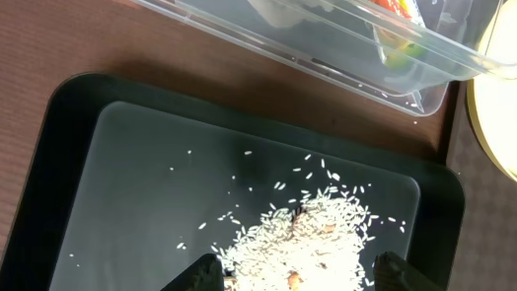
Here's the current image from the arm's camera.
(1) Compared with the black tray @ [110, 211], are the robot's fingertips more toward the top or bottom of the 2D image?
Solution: bottom
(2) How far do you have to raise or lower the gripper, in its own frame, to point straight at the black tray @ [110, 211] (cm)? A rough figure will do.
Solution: 6 down
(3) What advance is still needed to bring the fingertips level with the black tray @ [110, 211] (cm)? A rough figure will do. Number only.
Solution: 11
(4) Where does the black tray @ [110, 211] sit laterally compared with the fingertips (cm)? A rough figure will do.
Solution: 13 left
